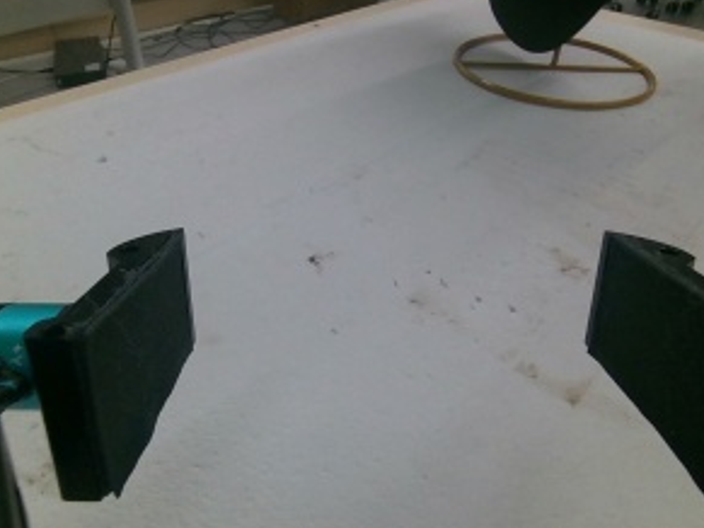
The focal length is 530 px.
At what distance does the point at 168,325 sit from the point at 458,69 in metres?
0.387

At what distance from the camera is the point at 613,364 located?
0.101m

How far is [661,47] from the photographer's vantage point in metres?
0.483

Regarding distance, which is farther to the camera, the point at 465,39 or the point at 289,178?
the point at 465,39

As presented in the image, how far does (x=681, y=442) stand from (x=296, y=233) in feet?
0.640

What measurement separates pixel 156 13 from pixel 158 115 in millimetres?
2535

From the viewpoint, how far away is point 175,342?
95 millimetres

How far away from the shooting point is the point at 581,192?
0.952 feet

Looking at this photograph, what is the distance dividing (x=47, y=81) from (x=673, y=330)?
7.884 feet

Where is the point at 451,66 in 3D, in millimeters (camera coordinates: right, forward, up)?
(82, 431, 163)

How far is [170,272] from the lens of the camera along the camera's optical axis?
9.3 centimetres

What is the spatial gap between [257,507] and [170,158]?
21.8cm

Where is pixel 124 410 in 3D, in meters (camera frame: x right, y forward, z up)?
(-0.033, 0.076, -0.021)

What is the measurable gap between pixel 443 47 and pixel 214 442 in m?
0.406

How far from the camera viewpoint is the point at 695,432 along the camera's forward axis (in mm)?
79

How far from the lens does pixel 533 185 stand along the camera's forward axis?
0.967ft

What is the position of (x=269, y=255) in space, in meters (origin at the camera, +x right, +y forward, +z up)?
(-0.038, 0.243, 0.004)

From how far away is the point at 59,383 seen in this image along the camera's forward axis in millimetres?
66

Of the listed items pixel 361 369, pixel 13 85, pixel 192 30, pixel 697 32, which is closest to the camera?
pixel 361 369

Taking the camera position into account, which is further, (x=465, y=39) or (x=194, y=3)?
(x=194, y=3)

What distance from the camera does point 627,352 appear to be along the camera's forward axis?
0.097m

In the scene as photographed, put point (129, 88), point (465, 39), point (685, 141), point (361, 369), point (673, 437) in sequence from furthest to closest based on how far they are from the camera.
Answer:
point (465, 39)
point (129, 88)
point (685, 141)
point (361, 369)
point (673, 437)

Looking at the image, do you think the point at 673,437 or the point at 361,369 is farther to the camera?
the point at 361,369
